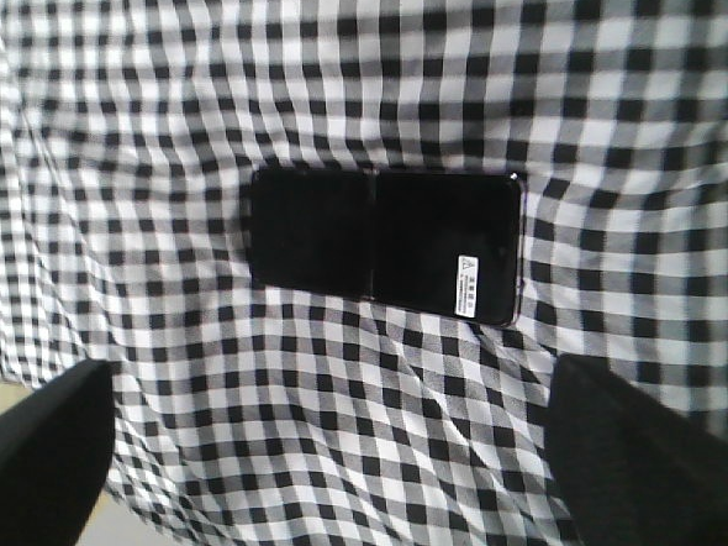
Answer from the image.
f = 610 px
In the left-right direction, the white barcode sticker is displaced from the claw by 0.067 m to the right.
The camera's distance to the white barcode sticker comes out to 0.306 m.
